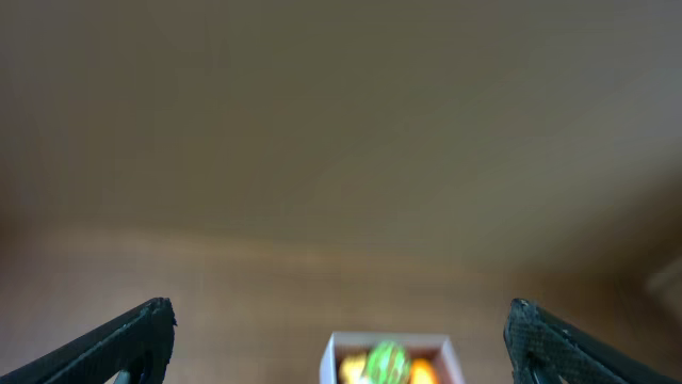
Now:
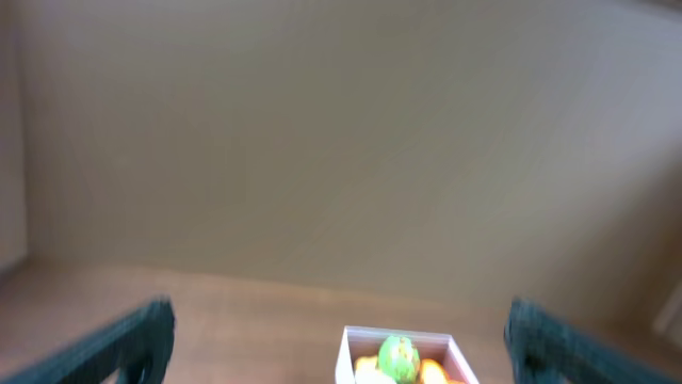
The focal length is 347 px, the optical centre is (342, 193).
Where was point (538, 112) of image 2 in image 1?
[608, 62]
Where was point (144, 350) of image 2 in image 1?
on the gripper
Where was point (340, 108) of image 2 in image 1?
[338, 47]
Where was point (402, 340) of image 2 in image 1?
[393, 351]
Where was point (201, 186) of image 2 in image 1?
[159, 141]
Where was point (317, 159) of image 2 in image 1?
[305, 113]
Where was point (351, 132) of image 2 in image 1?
[351, 81]
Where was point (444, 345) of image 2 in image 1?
[438, 347]
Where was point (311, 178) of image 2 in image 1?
[298, 136]
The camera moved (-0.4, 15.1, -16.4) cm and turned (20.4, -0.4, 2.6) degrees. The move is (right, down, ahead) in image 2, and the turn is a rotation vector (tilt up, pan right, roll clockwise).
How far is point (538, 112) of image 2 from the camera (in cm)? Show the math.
Same point in image 1: (608, 62)
Lens distortion: small
Corrected for the turn = (608, 62) rotated by (-20.4, 0.4, -2.6) degrees = (590, 180)
Parallax in y = 180 - 112 = 68 px
Pixels from centre = 180 - 193 = -13 px
Depth = (focal length · move down - pixels from centre · move ahead) / parallax = (347 · 15.1 - (-13) · (-16.4)) / 68 = (5239.7 - 213.2) / 68 = 5026.5 / 68 = 73.9 cm
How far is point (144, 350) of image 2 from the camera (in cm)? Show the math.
Same point in image 1: it moves with the camera, so can't triangulate
Depth by eye ≈ 8.1 cm
